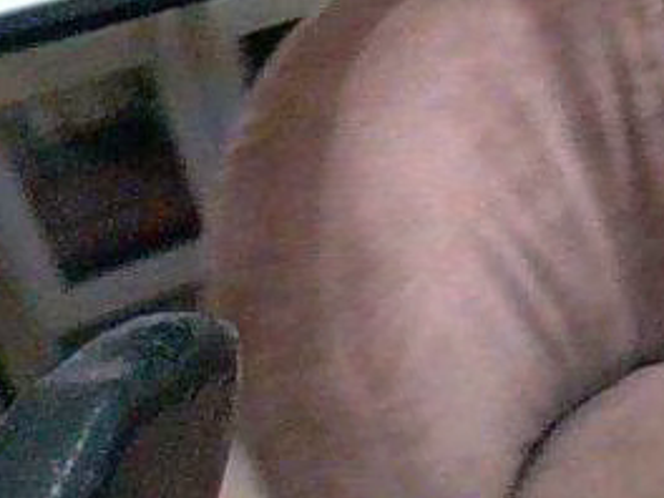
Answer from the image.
Checking: how far is the point at (416, 59) from my camera right now, in m?

0.679

Checking: how far is the point at (275, 215) from my camera right now, in m?

0.613

Checking: how far is the point at (622, 479) from my camera right now, in m?

0.665

